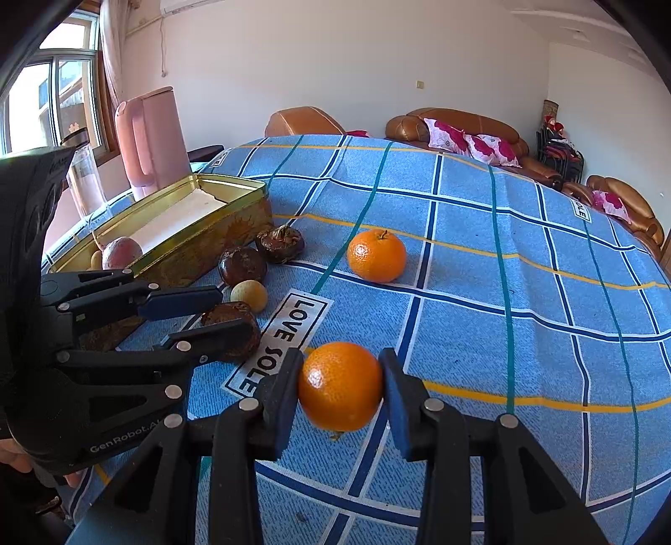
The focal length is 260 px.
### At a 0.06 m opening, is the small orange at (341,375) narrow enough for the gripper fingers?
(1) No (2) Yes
2

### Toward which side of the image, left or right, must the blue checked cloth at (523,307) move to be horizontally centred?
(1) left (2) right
1

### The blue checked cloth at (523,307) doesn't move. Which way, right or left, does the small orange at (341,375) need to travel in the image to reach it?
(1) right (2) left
1

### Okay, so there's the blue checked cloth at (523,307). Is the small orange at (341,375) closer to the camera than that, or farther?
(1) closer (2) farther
1

